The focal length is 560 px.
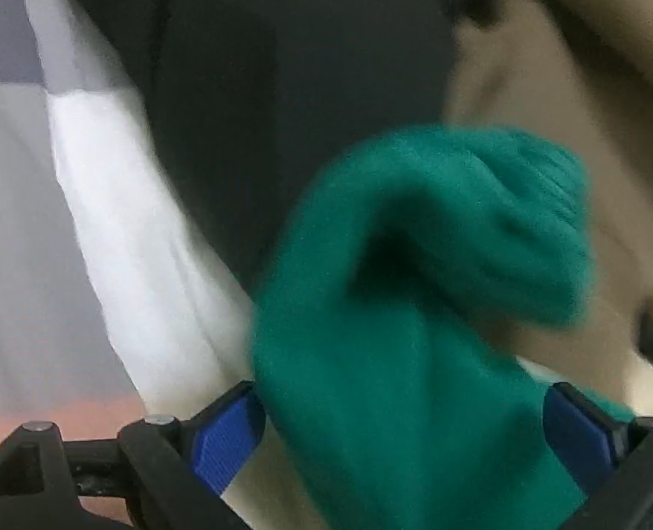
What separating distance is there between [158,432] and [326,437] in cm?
6.4

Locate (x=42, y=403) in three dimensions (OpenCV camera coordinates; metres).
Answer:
(-0.104, 0.048, 0.180)

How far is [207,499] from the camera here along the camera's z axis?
0.253 feet

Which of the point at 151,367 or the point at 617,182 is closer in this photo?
the point at 151,367

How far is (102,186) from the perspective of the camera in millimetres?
237

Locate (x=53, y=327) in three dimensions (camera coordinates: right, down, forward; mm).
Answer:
(-105, 23, 196)

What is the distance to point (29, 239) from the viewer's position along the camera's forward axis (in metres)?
0.21

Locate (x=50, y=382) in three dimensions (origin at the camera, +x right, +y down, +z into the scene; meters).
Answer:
(-0.103, 0.042, 0.185)

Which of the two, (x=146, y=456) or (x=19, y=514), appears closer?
(x=19, y=514)

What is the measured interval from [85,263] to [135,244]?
2.5 centimetres

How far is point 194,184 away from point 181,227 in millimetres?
20

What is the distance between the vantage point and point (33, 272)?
0.661ft

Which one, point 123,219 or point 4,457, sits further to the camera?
point 123,219

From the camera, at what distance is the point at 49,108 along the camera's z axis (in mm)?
242

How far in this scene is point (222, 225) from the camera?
0.24 meters

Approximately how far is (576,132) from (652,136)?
62 millimetres

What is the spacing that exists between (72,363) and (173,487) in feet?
0.44

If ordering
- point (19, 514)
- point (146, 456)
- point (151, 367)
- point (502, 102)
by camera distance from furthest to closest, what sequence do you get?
1. point (502, 102)
2. point (151, 367)
3. point (146, 456)
4. point (19, 514)

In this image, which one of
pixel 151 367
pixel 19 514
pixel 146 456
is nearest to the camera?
pixel 19 514

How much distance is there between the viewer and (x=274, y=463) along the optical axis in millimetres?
205

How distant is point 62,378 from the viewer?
0.19 m

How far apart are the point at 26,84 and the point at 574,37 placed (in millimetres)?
291

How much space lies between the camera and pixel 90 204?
0.23m
